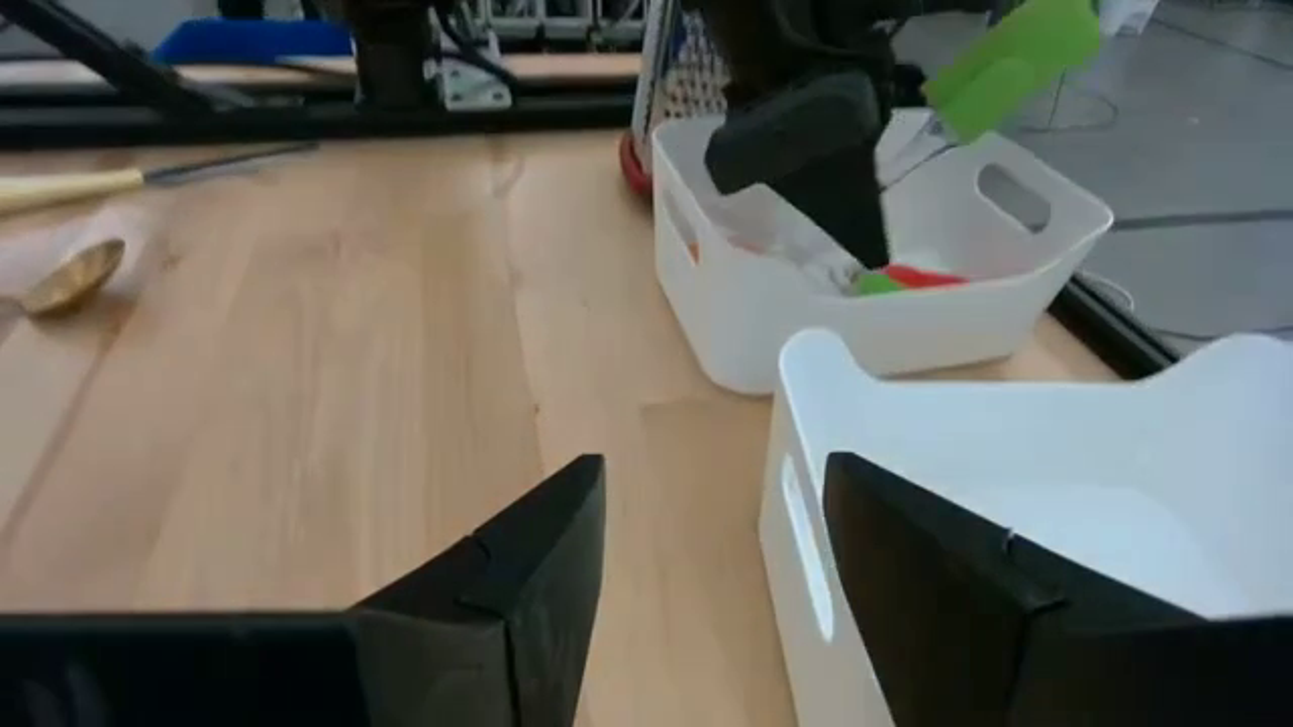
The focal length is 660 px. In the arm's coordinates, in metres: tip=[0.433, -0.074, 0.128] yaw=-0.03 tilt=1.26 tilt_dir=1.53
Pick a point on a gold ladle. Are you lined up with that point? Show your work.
Gold ladle: at (73, 281)
Going straight down, the gripper lands: below the image
Offset right in the image: about -0.288 m
Offset up in the image: about 0.201 m
Image right, in the arm's axes = (cos(yaw), sin(yaw)) = (cos(-0.03), sin(-0.03)) = (1.000, -0.030)
Image up, in the arm's axes = (-sin(yaw), cos(yaw)) = (0.030, 1.000)
Move = offset right * image right + offset up * image up = -0.288 * (1.000, -0.030) + 0.201 * (0.030, 1.000) = (-0.282, 0.210) m
Target = tip + move = (0.433, -0.074) + (-0.282, 0.210) = (0.151, 0.136) m
Distance to move = sqrt((-0.282)^2 + 0.210^2) = 0.352 m
Lined up (within 0.02 m)? 0.352 >= 0.02, so no
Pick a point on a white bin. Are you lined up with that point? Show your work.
White bin: at (742, 299)
Going straight down, the gripper lands: below the image
Offset right in the image: about 0.031 m
Offset up in the image: about 0.156 m
Image right, in the arm's axes = (cos(yaw), sin(yaw)) = (cos(-0.03), sin(-0.03)) = (1.000, -0.030)
Image up, in the arm's axes = (-sin(yaw), cos(yaw)) = (0.030, 1.000)
Move = offset right * image right + offset up * image up = 0.031 * (1.000, -0.030) + 0.156 * (0.030, 1.000) = (0.036, 0.155) m
Target = tip + move = (0.433, -0.074) + (0.036, 0.155) = (0.469, 0.081) m
Distance to move = sqrt(0.036^2 + 0.155^2) = 0.159 m
Lined up (within 0.02 m)? 0.159 >= 0.02, so no
